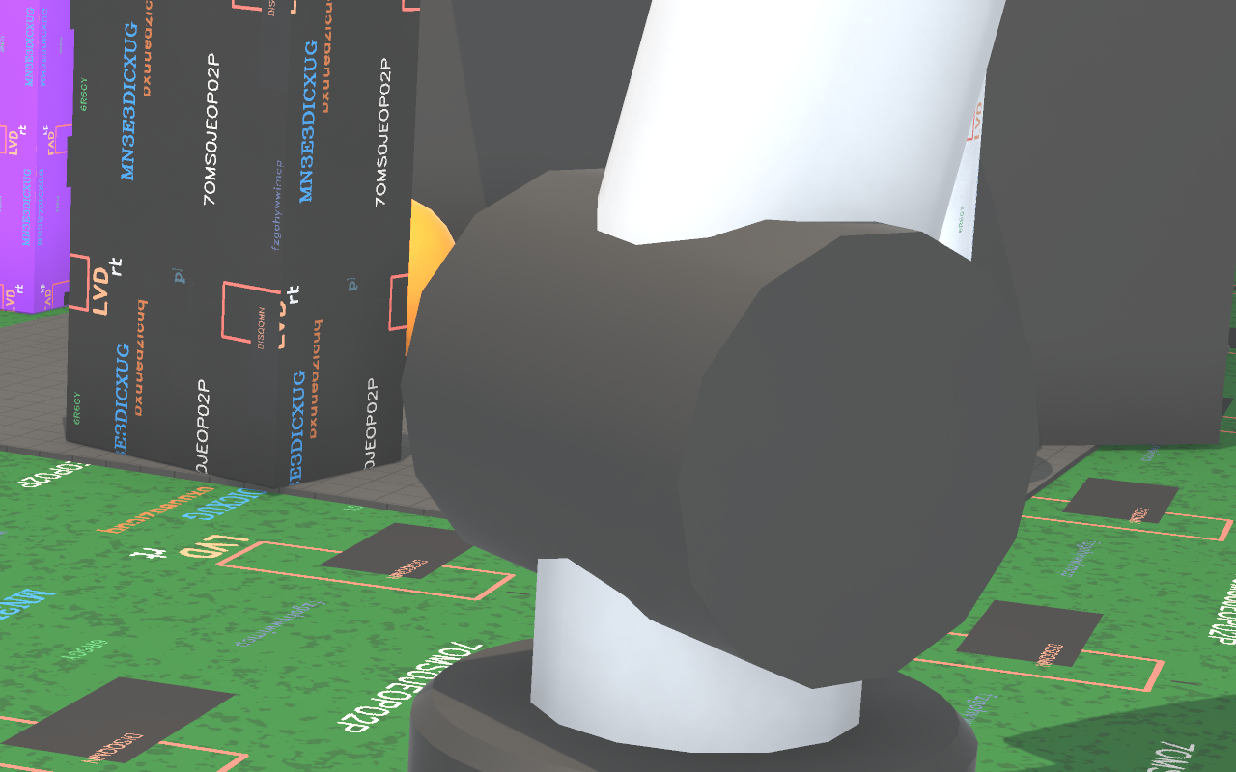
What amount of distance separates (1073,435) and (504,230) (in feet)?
1.614

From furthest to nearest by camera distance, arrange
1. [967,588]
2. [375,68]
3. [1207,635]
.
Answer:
[375,68], [1207,635], [967,588]

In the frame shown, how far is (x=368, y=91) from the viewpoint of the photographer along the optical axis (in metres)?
0.920

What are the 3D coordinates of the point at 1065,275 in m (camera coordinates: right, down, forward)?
(0.157, -0.039, 1.037)

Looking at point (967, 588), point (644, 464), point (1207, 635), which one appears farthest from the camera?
point (1207, 635)

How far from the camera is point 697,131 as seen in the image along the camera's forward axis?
1.847ft

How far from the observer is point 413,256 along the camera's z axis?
3.626ft

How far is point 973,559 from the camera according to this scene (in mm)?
575

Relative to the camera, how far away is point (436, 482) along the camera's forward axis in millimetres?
604

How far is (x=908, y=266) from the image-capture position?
55.1cm

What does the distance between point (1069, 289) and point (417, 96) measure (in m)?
0.492

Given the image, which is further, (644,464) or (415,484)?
(415,484)

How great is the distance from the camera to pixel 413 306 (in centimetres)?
110.8

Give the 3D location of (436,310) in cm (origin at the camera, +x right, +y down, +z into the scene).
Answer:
(-3.7, -1.5, 59.8)

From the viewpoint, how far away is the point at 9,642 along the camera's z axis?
2.434 feet

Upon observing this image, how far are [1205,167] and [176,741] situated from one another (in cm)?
51.0

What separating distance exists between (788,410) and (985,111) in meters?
0.494

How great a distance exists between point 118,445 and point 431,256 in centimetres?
19.6

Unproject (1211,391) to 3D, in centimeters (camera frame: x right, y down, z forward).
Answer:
(21.3, 0.2, 106.4)

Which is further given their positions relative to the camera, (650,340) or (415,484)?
(415,484)

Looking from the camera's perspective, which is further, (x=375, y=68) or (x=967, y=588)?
(x=375, y=68)

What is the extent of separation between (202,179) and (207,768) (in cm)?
30.3

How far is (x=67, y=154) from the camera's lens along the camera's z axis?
121.6cm
